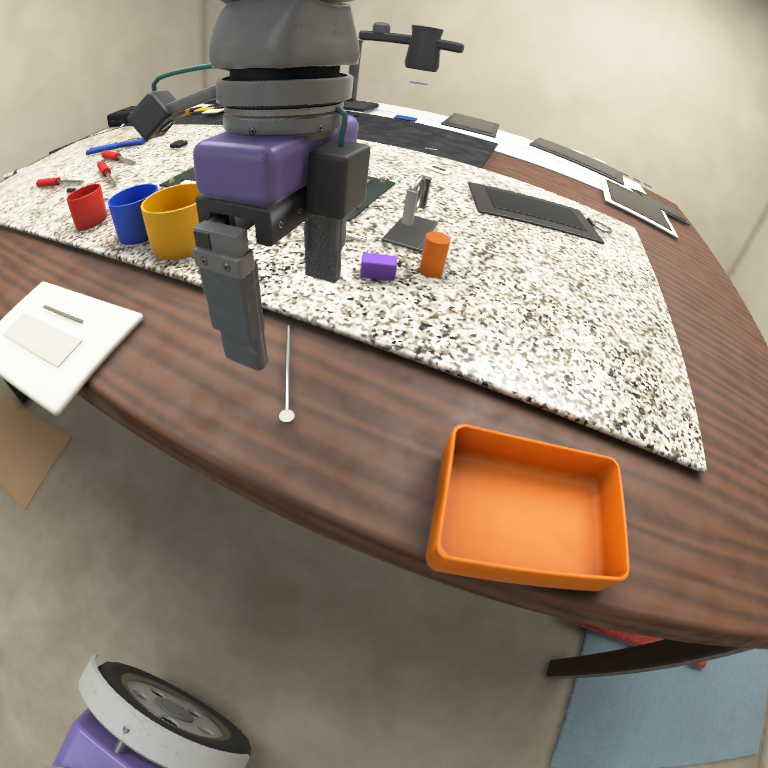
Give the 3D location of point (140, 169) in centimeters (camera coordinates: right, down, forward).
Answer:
(-50.4, -44.4, 61.5)

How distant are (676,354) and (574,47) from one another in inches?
84.78

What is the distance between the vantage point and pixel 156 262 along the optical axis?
1.306ft

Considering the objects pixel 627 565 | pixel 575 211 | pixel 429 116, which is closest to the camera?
pixel 627 565

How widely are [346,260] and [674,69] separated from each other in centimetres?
239.6

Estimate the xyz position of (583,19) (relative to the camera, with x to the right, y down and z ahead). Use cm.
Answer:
(107.0, -195.5, 124.3)

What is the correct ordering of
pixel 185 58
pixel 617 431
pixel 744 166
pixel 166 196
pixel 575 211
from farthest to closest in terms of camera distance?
pixel 185 58 → pixel 744 166 → pixel 575 211 → pixel 166 196 → pixel 617 431

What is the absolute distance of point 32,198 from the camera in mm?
545

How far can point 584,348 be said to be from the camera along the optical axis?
1.252ft

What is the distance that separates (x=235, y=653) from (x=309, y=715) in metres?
0.226

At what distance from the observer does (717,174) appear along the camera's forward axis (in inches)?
58.45

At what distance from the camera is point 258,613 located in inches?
31.37

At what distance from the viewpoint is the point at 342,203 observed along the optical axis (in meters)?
0.180

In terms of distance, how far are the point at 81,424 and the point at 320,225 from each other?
1.268 metres

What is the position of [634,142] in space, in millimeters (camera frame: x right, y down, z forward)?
(1448, -1396, 1632)

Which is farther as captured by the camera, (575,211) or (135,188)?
(575,211)

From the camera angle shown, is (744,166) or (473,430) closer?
(473,430)

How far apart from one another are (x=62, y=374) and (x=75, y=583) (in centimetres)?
88.3

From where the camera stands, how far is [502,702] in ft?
2.293

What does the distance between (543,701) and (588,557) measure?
0.844 m

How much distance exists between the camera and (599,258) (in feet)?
1.766

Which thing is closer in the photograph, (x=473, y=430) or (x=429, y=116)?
(x=473, y=430)

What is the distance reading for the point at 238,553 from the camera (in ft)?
2.911
